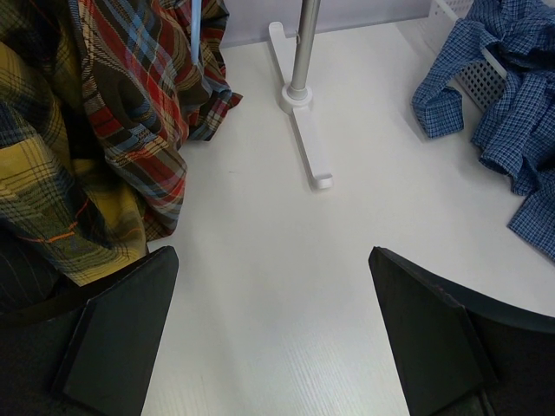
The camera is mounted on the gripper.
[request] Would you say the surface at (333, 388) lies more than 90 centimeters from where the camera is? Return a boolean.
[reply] false
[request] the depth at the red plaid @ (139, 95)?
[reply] 21.5 centimeters
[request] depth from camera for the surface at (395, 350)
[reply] 12.2 centimeters
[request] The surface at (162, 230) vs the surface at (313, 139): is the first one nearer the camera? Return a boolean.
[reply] true
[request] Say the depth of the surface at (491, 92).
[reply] 58.1 centimeters
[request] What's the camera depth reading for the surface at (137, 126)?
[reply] 22.2 centimeters
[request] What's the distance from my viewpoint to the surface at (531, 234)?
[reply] 53.5 centimeters
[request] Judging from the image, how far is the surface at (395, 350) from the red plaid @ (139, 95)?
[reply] 20.4 centimeters
